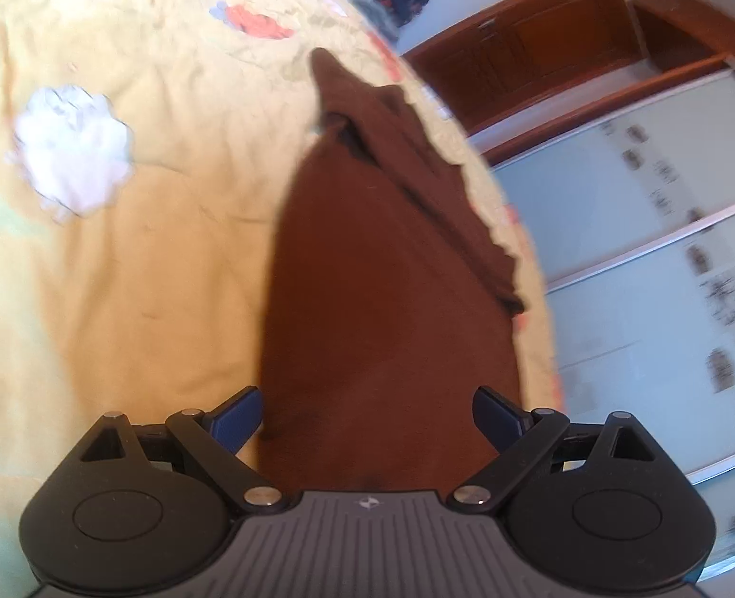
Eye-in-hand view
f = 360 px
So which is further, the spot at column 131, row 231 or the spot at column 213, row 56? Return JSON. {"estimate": "spot at column 213, row 56"}
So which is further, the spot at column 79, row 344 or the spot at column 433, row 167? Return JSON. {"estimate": "spot at column 433, row 167"}
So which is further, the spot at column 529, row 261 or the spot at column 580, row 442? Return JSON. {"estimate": "spot at column 529, row 261"}
